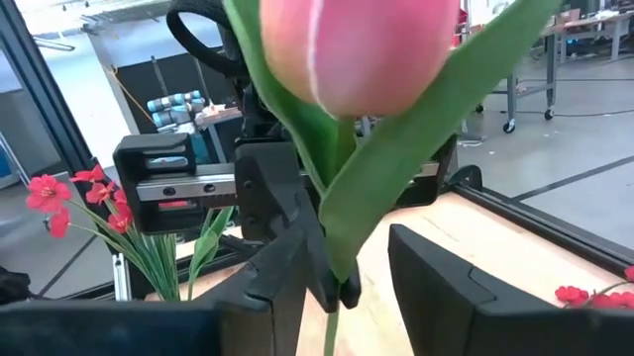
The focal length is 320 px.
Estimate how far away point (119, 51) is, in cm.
389.6
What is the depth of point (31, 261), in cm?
289.9
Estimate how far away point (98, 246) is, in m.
2.919
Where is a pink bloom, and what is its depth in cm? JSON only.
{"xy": [50, 191], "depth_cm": 28.5}
